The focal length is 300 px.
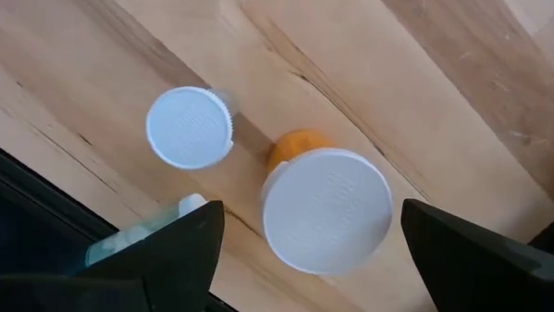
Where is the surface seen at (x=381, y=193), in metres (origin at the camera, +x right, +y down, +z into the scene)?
(0.034, 0.012, 0.095)

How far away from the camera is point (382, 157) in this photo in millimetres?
162

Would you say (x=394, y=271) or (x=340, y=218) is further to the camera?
(x=394, y=271)

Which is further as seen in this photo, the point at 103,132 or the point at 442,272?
the point at 103,132

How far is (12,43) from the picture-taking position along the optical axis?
0.475 ft

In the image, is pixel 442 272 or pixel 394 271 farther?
pixel 394 271

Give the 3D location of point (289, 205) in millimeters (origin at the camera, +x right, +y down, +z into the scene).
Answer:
(4, 15, 95)

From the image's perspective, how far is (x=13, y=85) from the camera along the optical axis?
15.0cm

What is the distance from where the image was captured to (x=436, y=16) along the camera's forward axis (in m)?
0.144

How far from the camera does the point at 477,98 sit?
0.508 feet

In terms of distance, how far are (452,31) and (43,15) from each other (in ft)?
0.642

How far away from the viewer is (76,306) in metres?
0.043

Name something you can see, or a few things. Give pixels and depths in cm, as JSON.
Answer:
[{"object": "smaller white-capped bottle", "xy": [190, 128], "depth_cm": 9.6}]

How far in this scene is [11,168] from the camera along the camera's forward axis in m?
0.159

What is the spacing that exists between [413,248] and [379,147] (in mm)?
75

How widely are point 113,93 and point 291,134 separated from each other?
9.1 centimetres

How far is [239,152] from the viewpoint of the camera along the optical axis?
16.0 centimetres

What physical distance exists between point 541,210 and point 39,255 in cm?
29.6
